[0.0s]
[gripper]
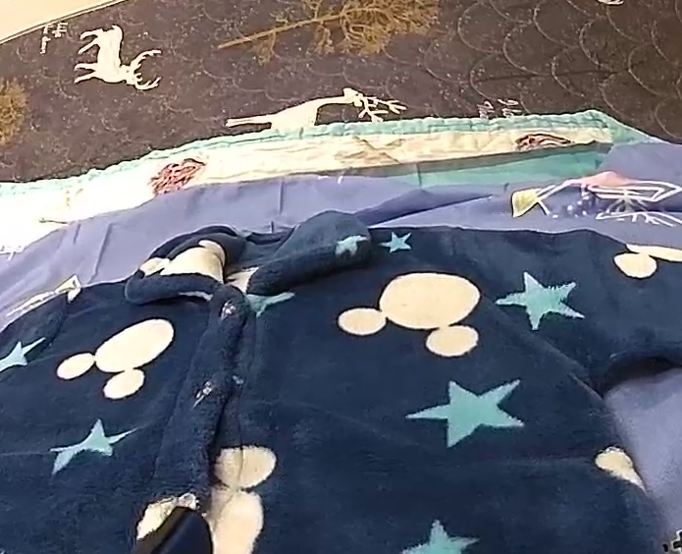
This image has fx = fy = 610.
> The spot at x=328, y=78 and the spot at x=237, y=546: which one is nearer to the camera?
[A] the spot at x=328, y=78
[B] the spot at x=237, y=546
B
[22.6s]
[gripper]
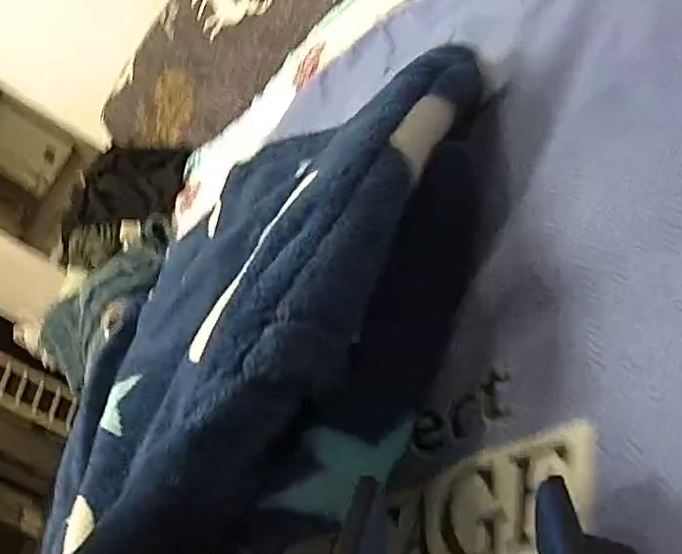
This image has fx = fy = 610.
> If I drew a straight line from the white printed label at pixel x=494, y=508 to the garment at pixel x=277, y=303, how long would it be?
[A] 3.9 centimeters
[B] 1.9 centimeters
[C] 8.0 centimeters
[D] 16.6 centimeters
C
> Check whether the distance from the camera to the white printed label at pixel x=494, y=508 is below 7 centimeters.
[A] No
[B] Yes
A
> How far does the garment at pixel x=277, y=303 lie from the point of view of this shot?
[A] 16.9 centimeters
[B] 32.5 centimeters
A
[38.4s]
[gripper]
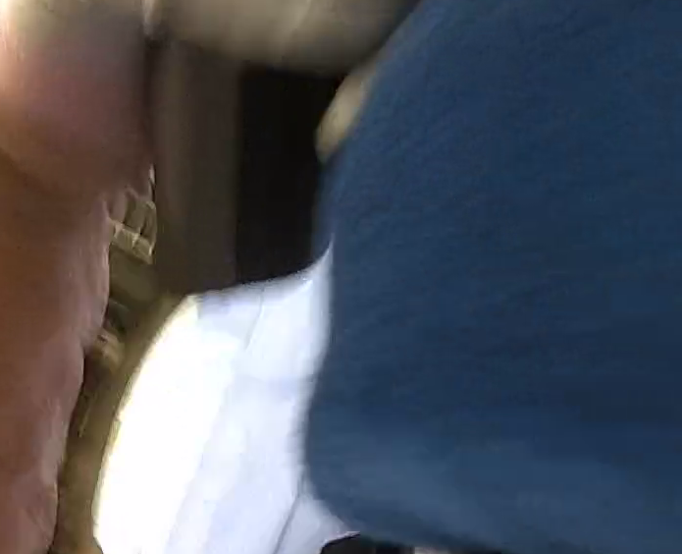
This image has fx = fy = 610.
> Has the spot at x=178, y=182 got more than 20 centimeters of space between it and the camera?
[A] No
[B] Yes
A
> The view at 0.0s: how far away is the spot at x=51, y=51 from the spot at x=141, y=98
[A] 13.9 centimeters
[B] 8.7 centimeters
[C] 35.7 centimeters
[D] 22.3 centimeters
C
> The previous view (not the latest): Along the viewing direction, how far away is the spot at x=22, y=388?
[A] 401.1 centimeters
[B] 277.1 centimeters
A
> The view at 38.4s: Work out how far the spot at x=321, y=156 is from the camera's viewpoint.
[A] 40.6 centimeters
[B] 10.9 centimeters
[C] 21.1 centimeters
B
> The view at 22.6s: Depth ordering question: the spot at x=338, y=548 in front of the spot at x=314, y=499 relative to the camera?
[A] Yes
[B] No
A
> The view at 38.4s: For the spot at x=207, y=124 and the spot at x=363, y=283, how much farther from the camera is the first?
2.3 centimeters.
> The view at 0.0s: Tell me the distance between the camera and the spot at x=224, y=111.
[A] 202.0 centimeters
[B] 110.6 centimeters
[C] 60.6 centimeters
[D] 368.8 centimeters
B
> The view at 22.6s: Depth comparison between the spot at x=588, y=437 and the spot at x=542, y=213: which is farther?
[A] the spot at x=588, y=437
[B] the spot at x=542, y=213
B
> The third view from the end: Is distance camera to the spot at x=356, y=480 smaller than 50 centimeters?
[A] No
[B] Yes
B
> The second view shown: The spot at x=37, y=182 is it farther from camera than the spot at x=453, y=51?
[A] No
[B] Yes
B
